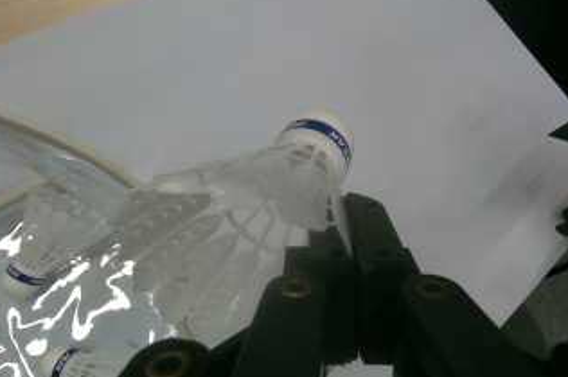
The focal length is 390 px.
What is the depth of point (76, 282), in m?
0.312
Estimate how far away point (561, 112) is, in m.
0.516
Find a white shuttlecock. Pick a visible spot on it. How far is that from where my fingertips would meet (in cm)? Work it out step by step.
Where the fingertips would meet: pixel (337, 228), depth ≈ 11.4 cm
White shuttlecock: pixel (63, 225), depth ≈ 27.4 cm
Forward = object depth − fingertip depth = 27.4 − 11.4 = 16.0 cm
Right of the fingertips ≈ -18.0 cm
Down from the fingertips ≈ 0.8 cm
Total distance = √(forward² + right² + down²) = √(16.0² + (-18.0)² + 0.8²) = 24.1 cm
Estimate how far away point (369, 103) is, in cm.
43.5
